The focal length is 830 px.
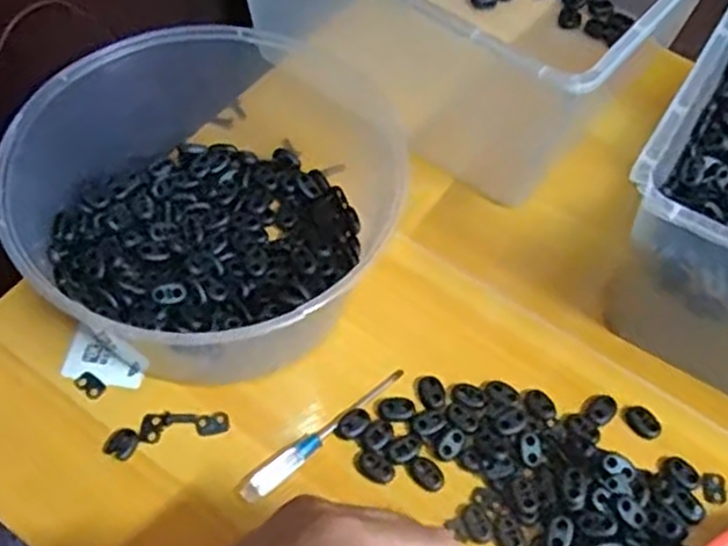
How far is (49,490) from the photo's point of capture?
0.457 meters

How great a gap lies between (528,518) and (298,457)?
133mm

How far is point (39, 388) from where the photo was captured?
1.609 feet

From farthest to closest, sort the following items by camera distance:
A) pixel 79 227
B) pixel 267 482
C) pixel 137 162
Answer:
pixel 137 162 > pixel 79 227 > pixel 267 482

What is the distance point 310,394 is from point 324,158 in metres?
0.191

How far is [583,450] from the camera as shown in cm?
48.0

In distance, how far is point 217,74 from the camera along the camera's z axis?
56.4cm

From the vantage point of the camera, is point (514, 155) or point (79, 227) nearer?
point (79, 227)

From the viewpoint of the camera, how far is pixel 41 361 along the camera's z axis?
49.9 centimetres

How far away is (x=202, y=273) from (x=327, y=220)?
94mm

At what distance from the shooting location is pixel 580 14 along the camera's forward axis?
70.9 centimetres

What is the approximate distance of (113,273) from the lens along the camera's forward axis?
0.482 metres

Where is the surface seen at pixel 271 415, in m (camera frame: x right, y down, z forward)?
(-0.055, 0.084, 0.486)

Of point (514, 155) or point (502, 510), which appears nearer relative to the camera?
point (502, 510)

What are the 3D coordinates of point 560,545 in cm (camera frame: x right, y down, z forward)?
(10.6, 14.7, 44.8)

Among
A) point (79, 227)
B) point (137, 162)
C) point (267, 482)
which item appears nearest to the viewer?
point (267, 482)

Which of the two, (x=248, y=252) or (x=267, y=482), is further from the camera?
(x=248, y=252)

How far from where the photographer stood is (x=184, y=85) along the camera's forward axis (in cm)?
55.1

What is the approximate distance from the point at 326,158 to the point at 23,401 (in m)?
0.265

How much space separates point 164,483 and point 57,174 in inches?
7.92

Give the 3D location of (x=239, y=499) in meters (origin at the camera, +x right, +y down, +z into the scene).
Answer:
(-0.070, 0.126, 0.457)

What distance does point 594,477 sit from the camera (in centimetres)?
46.7

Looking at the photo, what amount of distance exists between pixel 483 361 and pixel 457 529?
10.8 centimetres
